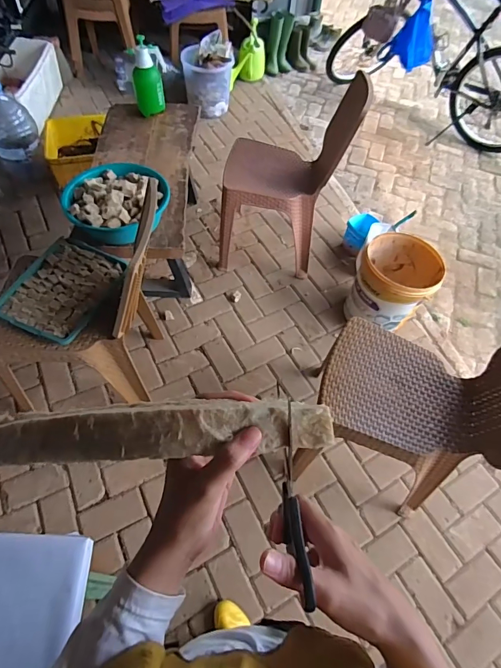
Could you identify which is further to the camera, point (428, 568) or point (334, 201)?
point (334, 201)

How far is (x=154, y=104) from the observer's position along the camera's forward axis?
177.6 centimetres

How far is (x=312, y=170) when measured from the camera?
5.549ft

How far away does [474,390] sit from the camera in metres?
1.123

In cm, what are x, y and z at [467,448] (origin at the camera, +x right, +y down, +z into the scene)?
(55.3, 29.3, 102.2)

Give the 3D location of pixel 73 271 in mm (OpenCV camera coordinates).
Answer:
(-577, -205, 1265)

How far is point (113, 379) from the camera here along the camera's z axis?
128.9 centimetres

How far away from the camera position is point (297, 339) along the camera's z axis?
5.557 ft

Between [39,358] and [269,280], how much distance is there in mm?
1059

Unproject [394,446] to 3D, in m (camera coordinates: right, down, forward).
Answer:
(0.374, 0.292, 1.040)

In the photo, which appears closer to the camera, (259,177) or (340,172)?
(259,177)

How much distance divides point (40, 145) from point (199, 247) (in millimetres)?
1087

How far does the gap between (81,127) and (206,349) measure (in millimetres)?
1633

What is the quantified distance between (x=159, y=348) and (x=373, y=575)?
1.435 meters

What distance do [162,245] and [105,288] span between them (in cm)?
27.9

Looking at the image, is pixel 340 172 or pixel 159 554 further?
pixel 340 172

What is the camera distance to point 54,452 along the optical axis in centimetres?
33.9

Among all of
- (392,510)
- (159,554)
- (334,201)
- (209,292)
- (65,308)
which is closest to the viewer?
(159,554)

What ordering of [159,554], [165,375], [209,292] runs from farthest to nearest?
1. [209,292]
2. [165,375]
3. [159,554]

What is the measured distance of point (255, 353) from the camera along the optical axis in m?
1.654

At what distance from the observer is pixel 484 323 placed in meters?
1.877

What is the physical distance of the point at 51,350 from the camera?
1152mm
